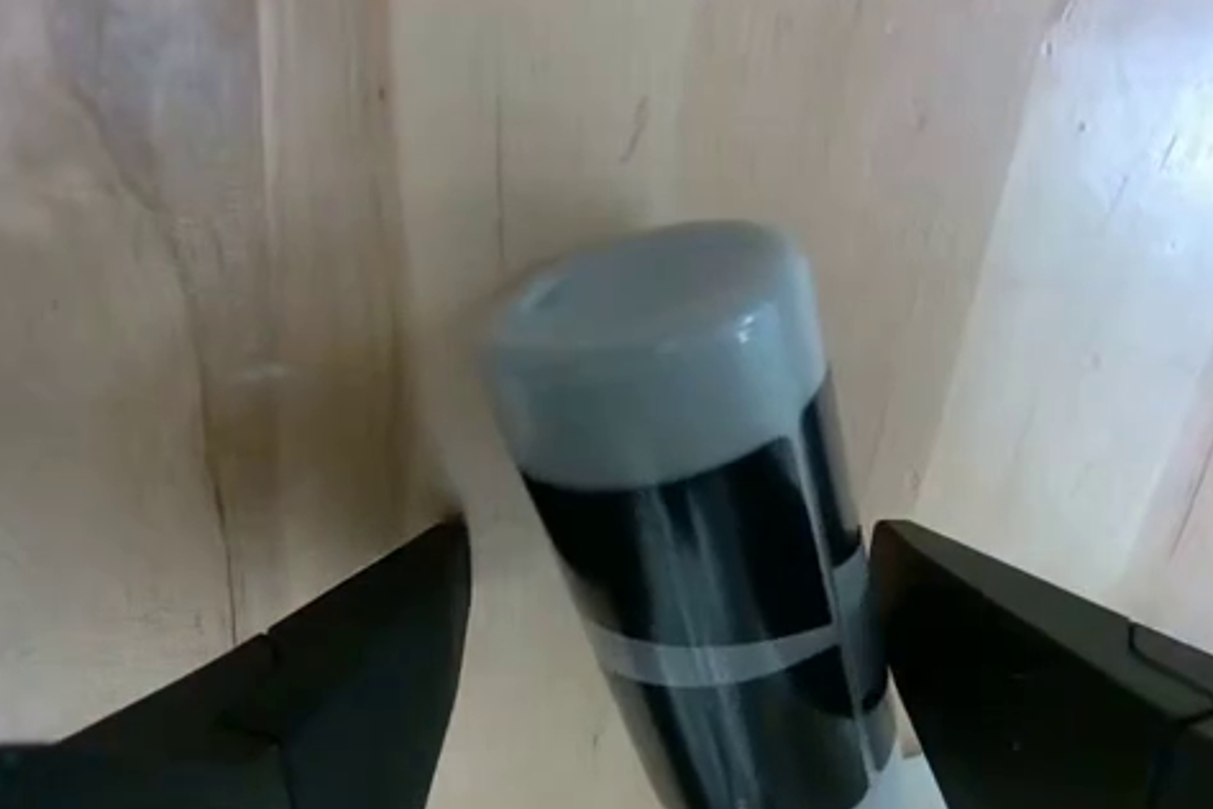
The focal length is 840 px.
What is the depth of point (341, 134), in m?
0.084
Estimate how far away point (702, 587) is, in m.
0.080
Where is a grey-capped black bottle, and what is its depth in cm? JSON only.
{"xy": [689, 587], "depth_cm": 8.0}
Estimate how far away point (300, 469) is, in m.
0.097
